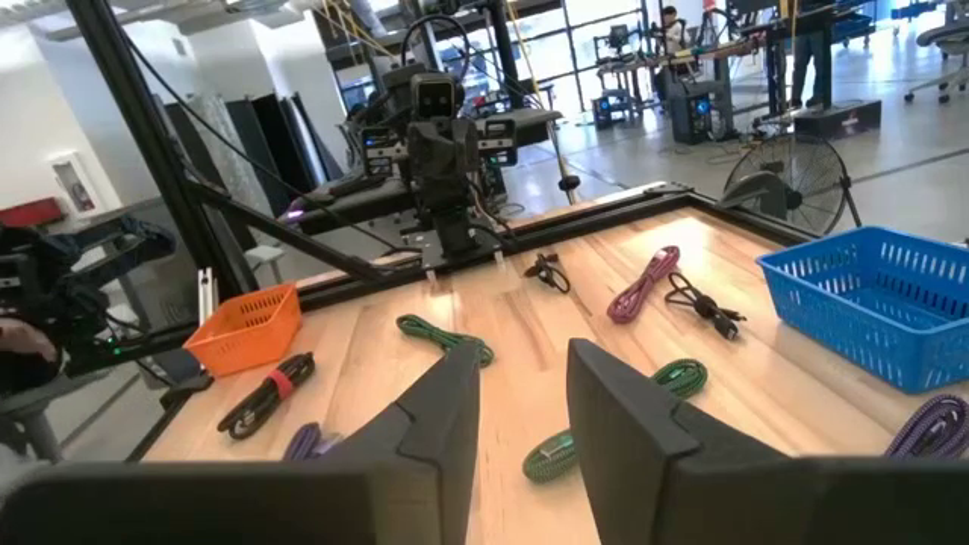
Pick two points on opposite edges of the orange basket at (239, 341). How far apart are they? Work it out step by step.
Actual span ≈ 14.7 cm
Edges: (185, 348), (299, 318)
Apparent span = √((299 - 185)² + (348 - 318)²) = 118 px
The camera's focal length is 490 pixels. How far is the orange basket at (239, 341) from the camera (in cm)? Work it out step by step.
Distance from the camera = focal length × actual span / apparent span = 490 × 14.7 / 118 = 61.0 cm
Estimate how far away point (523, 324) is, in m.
0.543
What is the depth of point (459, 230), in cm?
75.4
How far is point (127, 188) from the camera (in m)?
4.577
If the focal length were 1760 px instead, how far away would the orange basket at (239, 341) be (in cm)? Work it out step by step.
Distance from the camera = focal length × actual span / apparent span = 1760 × 14.7 / 118 = 219.3 cm
